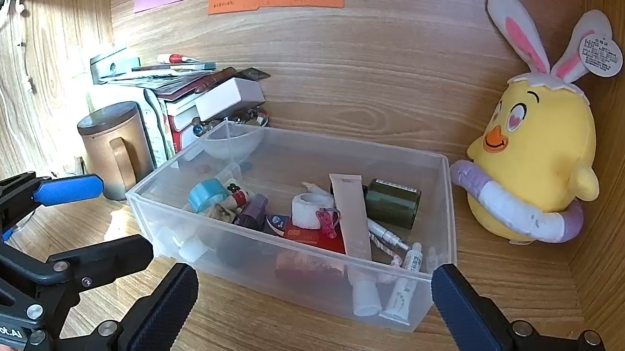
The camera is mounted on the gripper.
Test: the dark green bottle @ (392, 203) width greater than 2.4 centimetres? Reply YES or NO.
YES

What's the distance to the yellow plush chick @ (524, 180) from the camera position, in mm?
Looks like 202 millimetres.

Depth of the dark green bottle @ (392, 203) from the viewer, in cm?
Close to 26.9 centimetres.

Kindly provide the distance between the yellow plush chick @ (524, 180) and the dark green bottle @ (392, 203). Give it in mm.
Looks like 129 millimetres.

